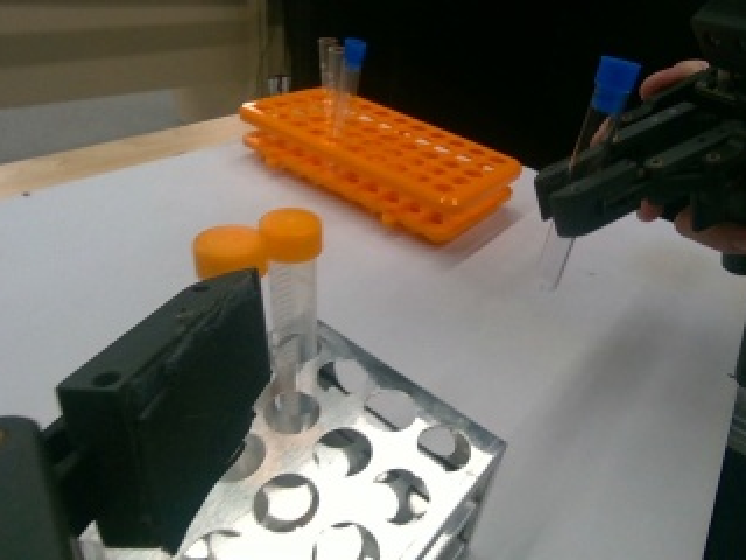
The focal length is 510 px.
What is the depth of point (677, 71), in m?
0.279
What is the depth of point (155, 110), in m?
1.597
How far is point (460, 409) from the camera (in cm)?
28.3
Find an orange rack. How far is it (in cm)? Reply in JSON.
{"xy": [427, 180], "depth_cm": 40.4}
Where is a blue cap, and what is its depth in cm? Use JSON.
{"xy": [616, 75], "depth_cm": 19.7}
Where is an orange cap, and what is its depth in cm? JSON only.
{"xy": [290, 227], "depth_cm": 16.7}
